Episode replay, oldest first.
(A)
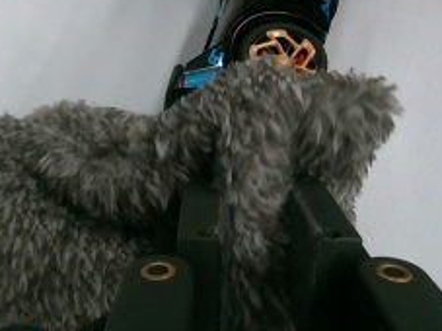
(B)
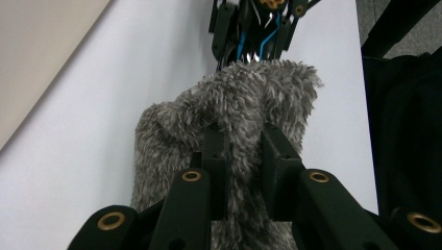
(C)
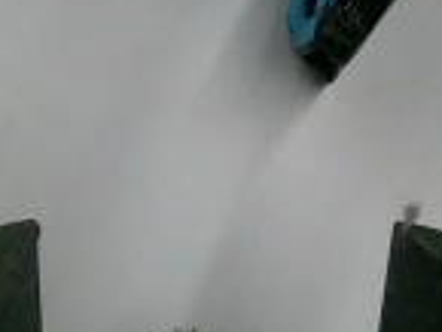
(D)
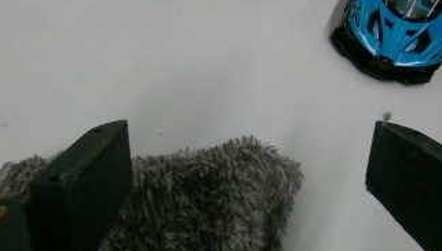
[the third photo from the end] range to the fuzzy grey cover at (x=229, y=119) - 0.094 meters
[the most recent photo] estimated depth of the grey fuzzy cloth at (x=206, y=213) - 0.107 meters
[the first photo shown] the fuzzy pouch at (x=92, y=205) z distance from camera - 0.109 meters
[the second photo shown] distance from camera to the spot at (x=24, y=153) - 0.181 meters
